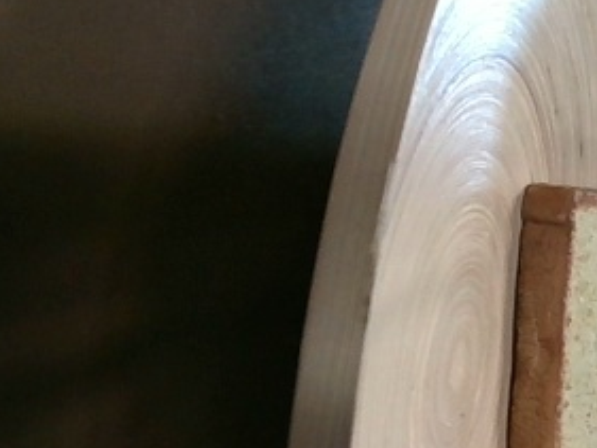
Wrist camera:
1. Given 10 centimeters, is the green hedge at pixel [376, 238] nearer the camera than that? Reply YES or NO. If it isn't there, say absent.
absent
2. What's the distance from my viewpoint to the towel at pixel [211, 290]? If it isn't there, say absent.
absent
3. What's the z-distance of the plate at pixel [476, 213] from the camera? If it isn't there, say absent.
about 22.4 centimeters
